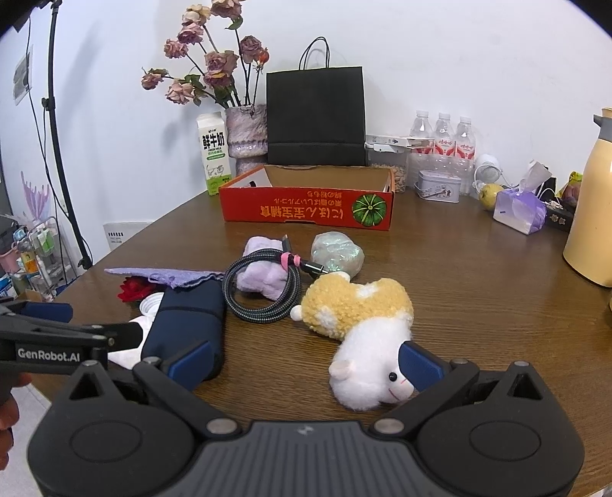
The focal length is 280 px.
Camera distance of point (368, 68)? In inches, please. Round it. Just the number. 24
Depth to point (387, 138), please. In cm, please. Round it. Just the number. 61
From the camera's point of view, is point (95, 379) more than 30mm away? yes
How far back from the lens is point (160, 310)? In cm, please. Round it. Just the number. 25
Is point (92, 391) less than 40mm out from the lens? no
